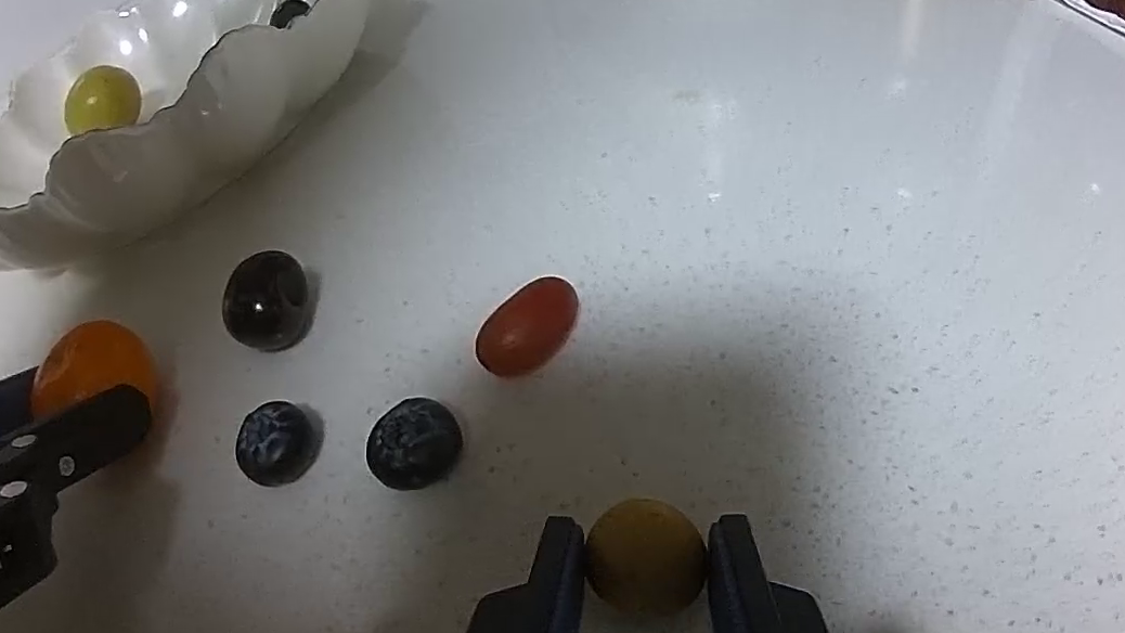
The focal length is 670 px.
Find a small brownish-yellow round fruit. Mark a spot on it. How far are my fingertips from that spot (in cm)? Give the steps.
Where the fingertips would meet: pixel (650, 539), depth ≈ 12.9 cm
Small brownish-yellow round fruit: pixel (644, 546), depth ≈ 11.5 cm
Forward = object depth - fingertip depth = 11.5 - 12.9 = -1.4 cm
Right of the fingertips ≈ -0.1 cm
Down from the fingertips ≈ -0.3 cm
Straight-line distance = sqrt(forward^2 + right^2 + down^2) = sqrt((-1.4)^2 + (-0.1)^2 + (-0.3)^2) = 1.4 cm
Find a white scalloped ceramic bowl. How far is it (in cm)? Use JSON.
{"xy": [216, 17], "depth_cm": 31.6}
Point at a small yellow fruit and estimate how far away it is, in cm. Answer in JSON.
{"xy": [107, 97], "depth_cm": 25.1}
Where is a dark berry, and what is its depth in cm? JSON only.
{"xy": [415, 439], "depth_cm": 14.0}
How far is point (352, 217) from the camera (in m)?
0.210
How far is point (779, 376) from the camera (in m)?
0.156
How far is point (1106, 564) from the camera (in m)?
0.117
